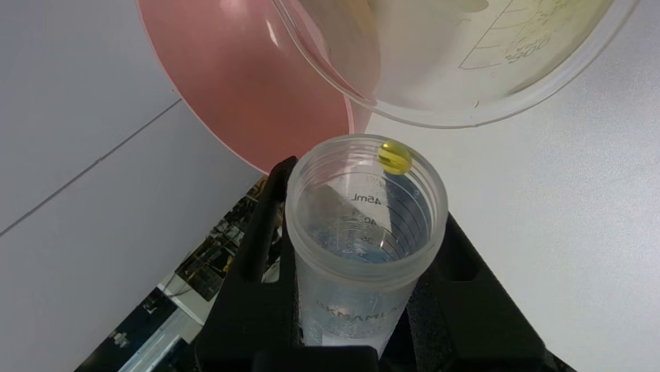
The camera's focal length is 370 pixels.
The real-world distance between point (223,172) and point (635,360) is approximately fifty-three centimetres.
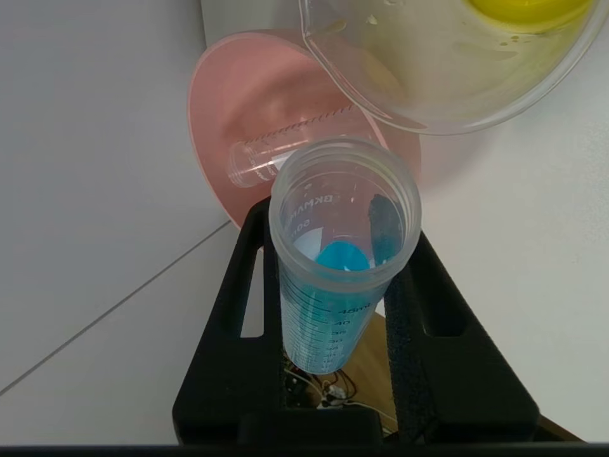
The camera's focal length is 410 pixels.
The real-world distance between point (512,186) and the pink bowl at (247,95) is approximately seventeen centimetres.
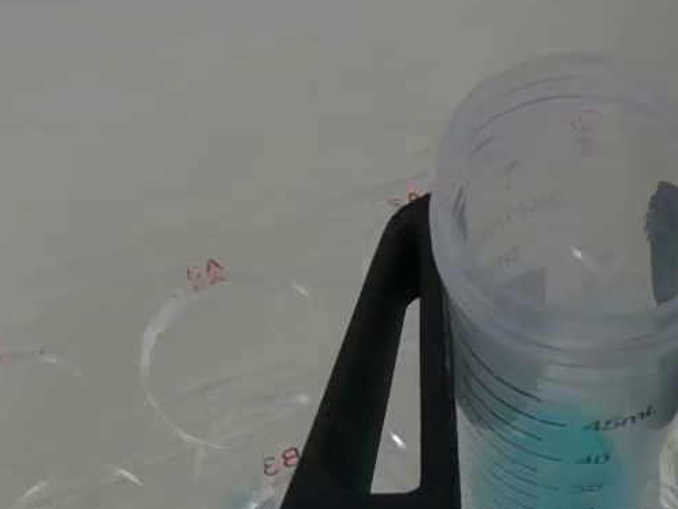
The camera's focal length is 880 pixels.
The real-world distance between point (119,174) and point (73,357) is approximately five centimetres.
